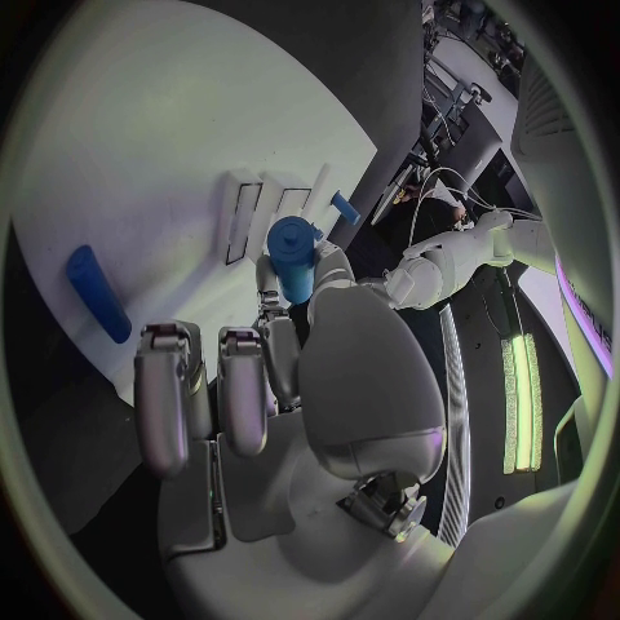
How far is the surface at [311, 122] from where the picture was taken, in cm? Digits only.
10.3
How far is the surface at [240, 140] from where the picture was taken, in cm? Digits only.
7.5
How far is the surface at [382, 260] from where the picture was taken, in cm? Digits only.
211.0
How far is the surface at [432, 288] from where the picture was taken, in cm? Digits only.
28.4
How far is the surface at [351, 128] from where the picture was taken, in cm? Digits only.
14.4
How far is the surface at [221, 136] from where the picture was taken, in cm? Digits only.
6.5
